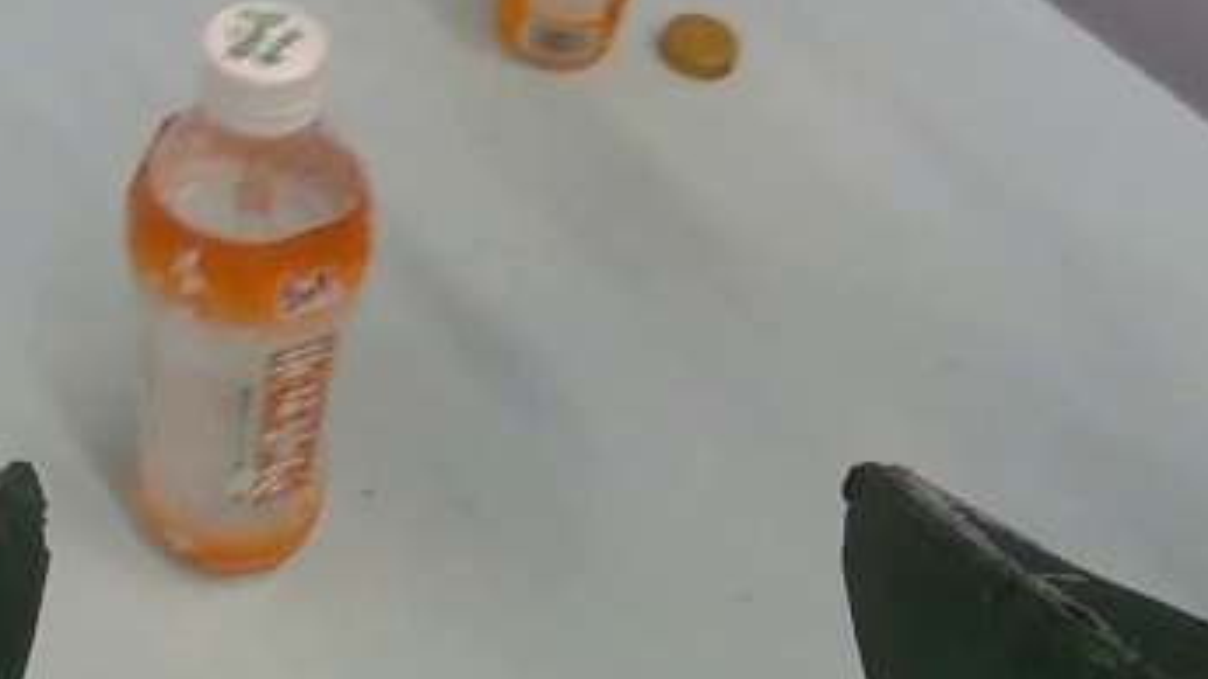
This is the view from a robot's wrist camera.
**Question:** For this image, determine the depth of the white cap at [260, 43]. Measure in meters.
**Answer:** It's roughly 0.324 m from the lens.

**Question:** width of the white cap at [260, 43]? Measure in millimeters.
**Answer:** I'd put it at 27 mm.

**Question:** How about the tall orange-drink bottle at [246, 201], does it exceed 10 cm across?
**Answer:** no

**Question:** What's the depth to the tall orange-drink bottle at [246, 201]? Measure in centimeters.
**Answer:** It's about 34.4 cm away.

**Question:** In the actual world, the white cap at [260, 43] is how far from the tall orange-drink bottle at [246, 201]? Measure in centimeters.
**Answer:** It's about 4.1 cm.

